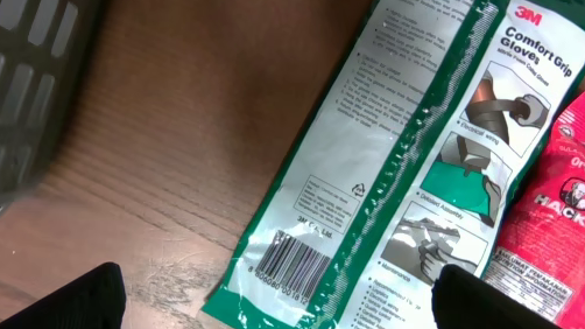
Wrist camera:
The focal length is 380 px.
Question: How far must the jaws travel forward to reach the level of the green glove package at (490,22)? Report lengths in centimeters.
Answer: I'd say 16.4cm.

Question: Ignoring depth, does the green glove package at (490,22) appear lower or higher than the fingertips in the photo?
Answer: In the photo, the green glove package at (490,22) appears higher than the fingertips.

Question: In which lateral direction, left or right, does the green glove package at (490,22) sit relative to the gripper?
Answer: Right, judging by the image.

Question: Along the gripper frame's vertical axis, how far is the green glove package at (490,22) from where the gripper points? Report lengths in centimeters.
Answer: It's 4.4cm up in the gripper's frame.

